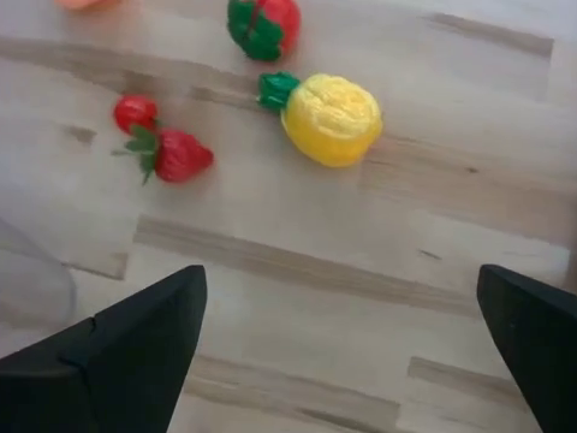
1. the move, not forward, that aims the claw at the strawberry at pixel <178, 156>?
You'd go 4 inches to the left and 0 inches up.
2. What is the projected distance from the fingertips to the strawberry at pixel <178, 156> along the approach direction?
About 5 inches.
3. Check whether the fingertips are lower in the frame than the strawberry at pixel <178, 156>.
Yes.
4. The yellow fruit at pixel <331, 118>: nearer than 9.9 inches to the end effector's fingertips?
yes
